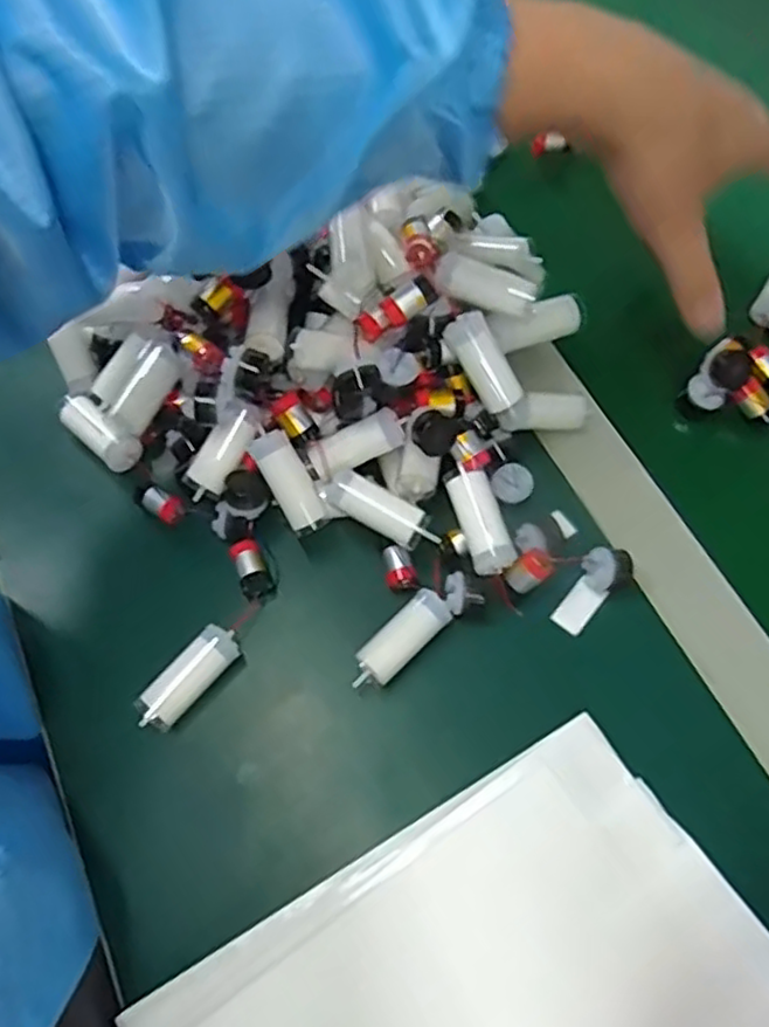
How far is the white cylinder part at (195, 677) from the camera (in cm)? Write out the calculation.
Endpoints: (232, 631), (140, 726)
True size ≈ 6.4 cm
Apparent size = sqrt((232 - 140)^2 + (726 - 631)^2) = 132 px
Focal length ≈ 780 px
Distance from the camera = focal length * true size / apparent size = 780 * 6.4 / 132 = 37.8 cm
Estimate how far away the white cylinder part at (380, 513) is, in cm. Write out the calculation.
Endpoints: (328, 481), (440, 543)
True size ≈ 6.4 cm
Apparent size = sqrt((440 - 328)^2 + (543 - 481)^2) = 128 px
Distance from the camera = focal length * true size / apparent size = 780 * 6.4 / 128 = 39.0 cm
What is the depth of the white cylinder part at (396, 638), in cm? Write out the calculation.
Endpoints: (352, 687), (441, 599)
True size ≈ 6.1 cm
Apparent size = sqrt((441 - 352)^2 + (687 - 599)^2) = 125 px
Distance from the camera = focal length * true size / apparent size = 780 * 6.1 / 125 = 38.1 cm
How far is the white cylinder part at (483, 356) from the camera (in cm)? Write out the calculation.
Endpoints: (456, 318), (509, 410)
True size ≈ 5.2 cm
Apparent size = sqrt((509 - 456)^2 + (410 - 318)^2) = 106 px
Distance from the camera = focal length * true size / apparent size = 780 * 5.2 / 106 = 38.3 cm
